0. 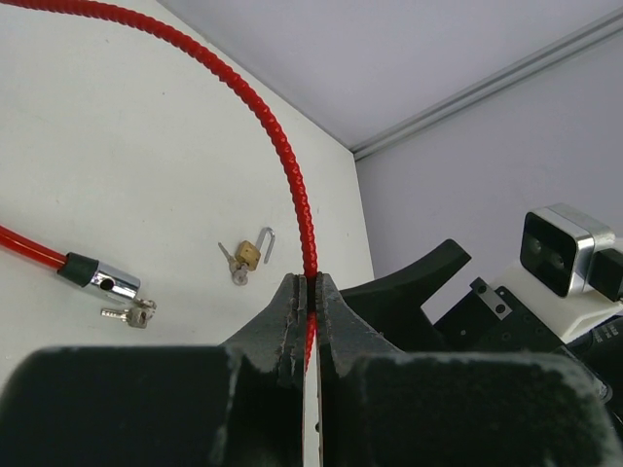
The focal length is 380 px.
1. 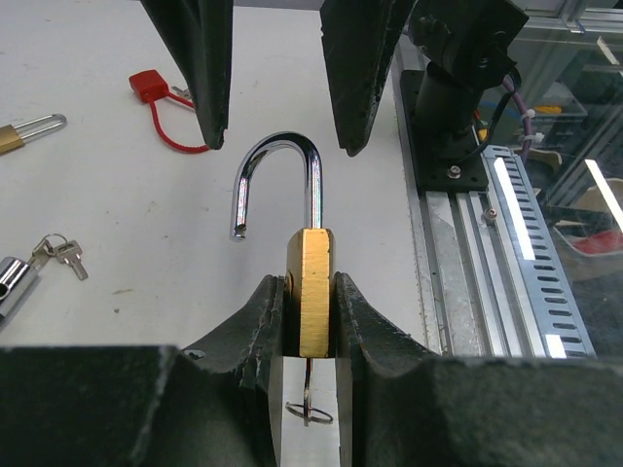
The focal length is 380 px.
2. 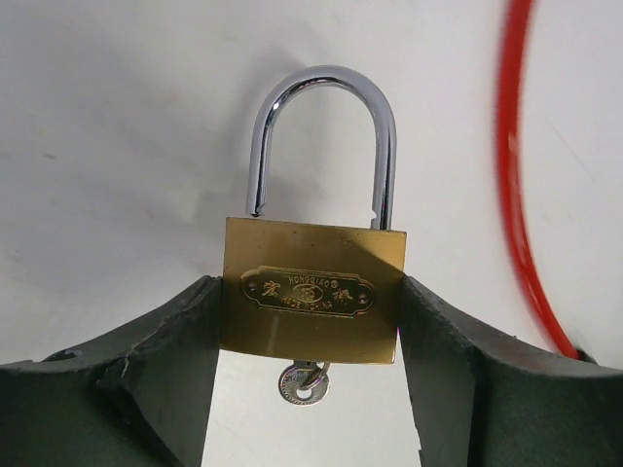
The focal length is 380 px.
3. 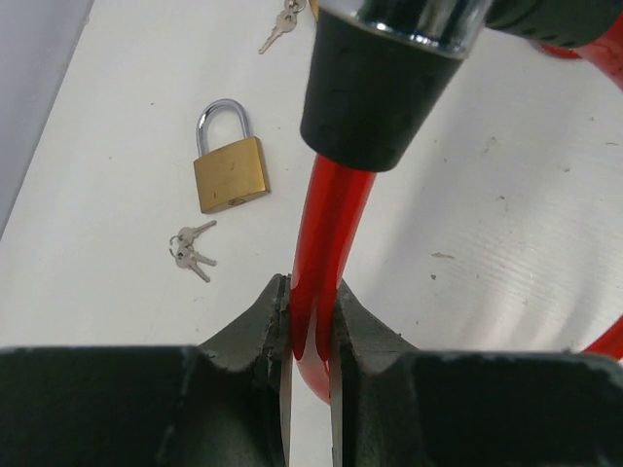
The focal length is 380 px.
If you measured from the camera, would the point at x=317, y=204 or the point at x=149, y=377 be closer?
point at x=149, y=377
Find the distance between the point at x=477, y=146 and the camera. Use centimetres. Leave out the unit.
27.3
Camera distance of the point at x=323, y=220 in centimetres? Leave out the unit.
8.2
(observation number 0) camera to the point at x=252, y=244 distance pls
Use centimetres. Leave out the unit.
48.0
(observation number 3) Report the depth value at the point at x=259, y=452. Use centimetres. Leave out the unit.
7.7
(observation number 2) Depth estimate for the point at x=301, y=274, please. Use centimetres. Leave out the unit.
13.5
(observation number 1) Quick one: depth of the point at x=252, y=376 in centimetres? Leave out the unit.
6.4
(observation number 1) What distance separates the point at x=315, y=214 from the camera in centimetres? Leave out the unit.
13.1
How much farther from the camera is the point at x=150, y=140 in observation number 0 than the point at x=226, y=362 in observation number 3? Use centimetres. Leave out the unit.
35.3
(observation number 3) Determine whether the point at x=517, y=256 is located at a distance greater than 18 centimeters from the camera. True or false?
true
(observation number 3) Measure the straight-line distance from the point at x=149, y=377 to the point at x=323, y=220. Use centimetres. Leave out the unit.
5.4
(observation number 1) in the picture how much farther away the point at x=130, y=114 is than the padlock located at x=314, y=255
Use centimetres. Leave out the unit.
30.0
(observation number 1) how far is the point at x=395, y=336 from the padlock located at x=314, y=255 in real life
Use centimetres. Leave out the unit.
4.0
